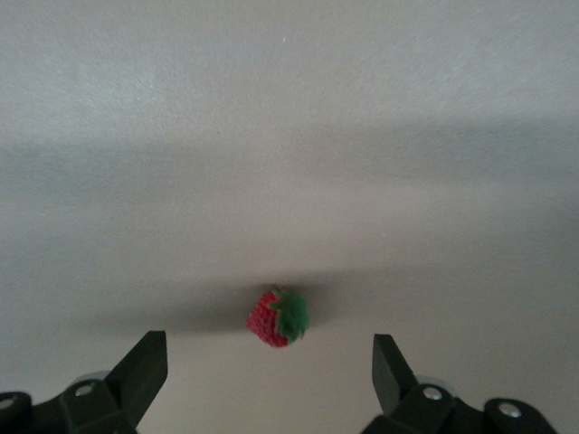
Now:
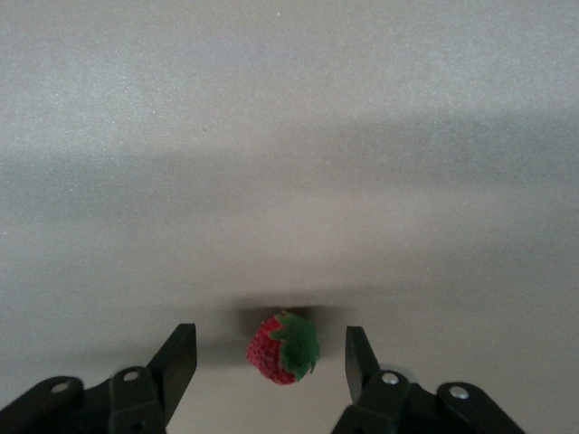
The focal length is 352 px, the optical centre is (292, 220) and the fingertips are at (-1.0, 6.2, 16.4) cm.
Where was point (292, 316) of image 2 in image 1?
[287, 291]
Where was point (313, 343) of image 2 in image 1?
[304, 313]
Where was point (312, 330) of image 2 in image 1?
[303, 303]
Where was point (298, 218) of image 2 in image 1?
[294, 209]
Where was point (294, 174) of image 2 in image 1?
[293, 172]
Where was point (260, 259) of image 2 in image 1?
[260, 243]
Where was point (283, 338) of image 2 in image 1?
[279, 308]
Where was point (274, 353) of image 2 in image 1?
[271, 321]
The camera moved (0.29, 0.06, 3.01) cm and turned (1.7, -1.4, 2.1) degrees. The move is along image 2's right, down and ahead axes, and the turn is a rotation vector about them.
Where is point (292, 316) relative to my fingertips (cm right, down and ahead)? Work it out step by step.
In image 1: (287, 291)
Lens distortion: small
Corrected for the turn = (287, 291) rotated by (-1.7, 1.4, -2.1) degrees = (298, 302)
Shift in y = 302 - 316 = -14 px
Pixels from centre = 302 - 220 = 82 px
Depth = (focal length · move down - pixels from centre · move ahead) / shift = (352 · 0.06 - 82 · 3.01) / (-14) = (21.12 - 246.82) / (-14) = -225.7 / (-14) = 16.1 cm
Right of the camera = (x - centre x) · depth / focal length = (292 - 292) · 16.1 / 352 = 0.0 cm
Down from the camera = (y - centre y) · depth / focal length = (316 - 220) · 16.1 / 352 = 4.4 cm
Offset = (right, down, depth) - fingertips = (0.0, 4.4, 16.1) - (-1.0, 6.2, 16.4) = (1.0, -1.8, -0.3) cm
Between the fingers? no
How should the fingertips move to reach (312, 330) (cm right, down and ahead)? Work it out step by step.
In image 1: (303, 303)
Lens distortion: small
Corrected for the turn = (303, 303) rotated by (-1.7, 1.4, -2.1) degrees = (315, 314)
Shift in y = 314 - 330 = -16 px
Pixels from centre = 314 - 220 = 94 px
Depth = (focal length · move down - pixels from centre · move ahead) / shift = (352 · 0.06 - 94 · 3.01) / (-16) = (21.12 - 282.94) / (-16) = -261.82 / (-16) = 16.4 cm
Right of the camera = (x - centre x) · depth / focal length = (312 - 292) · 16.4 / 352 = 0.9 cm
Down from the camera = (y - centre y) · depth / focal length = (330 - 220) · 16.4 / 352 = 5.1 cm
Offset = (right, down, depth) - fingertips = (0.9, 5.1, 16.4) - (-1.0, 6.2, 16.4) = (1.9, -1.1, 0.0) cm
Between the fingers? maybe
